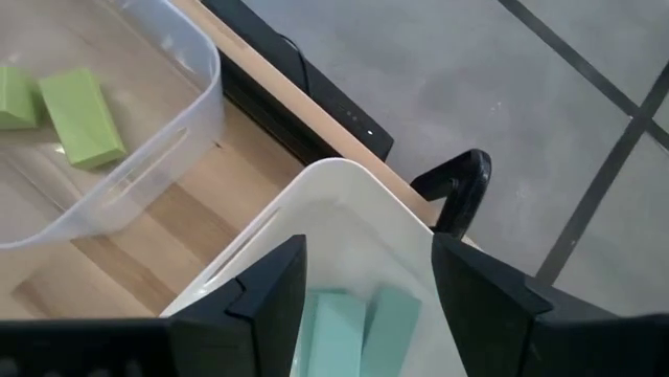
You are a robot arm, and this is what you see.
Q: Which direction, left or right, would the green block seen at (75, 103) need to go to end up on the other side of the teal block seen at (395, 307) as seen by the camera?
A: right
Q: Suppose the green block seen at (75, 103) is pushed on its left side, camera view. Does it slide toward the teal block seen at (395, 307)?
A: yes
